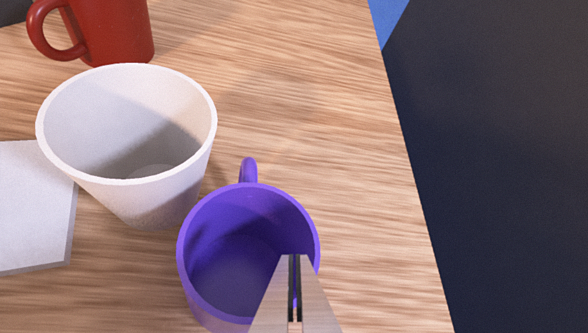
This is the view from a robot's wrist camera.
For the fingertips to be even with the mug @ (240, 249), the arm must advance 8 centimetres.
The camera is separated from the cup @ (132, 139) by 21 centimetres.
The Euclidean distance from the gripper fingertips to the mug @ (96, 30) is 27 centimetres.
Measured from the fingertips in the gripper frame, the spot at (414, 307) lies 10 centimetres to the right, 11 centimetres down and 7 centimetres forward.
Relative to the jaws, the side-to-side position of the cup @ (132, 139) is 12 centimetres to the left.
